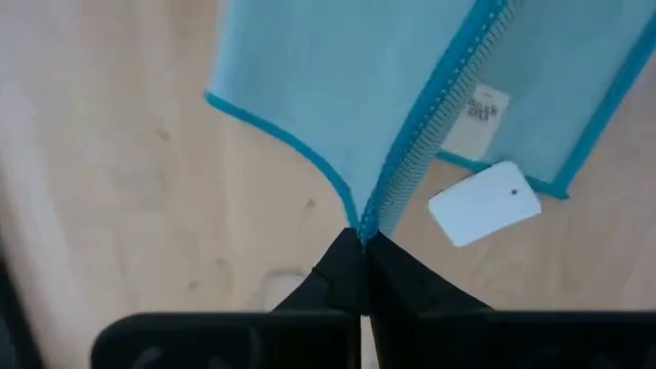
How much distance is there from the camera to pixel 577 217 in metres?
0.17

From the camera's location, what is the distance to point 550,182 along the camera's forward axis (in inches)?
6.66

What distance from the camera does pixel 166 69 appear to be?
0.19 metres

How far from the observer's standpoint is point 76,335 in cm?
29.8

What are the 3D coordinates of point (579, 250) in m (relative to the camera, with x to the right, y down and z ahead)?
(0.135, 0.034, 0.178)

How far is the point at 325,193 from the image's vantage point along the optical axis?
0.20 metres

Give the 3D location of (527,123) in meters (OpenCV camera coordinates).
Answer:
(0.097, -0.031, 0.162)

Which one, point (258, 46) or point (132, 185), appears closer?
point (258, 46)

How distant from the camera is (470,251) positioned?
19.2cm

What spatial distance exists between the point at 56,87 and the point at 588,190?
31.4cm

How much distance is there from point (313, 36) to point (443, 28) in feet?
0.20

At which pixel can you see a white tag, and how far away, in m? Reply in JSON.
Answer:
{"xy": [483, 205], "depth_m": 0.181}

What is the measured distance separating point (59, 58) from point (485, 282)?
291 mm

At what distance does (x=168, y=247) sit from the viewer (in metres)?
0.24

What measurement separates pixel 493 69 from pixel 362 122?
0.220 feet

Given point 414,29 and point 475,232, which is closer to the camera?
point 414,29

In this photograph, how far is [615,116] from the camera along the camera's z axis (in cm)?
15.3

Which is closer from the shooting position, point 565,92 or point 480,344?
point 480,344
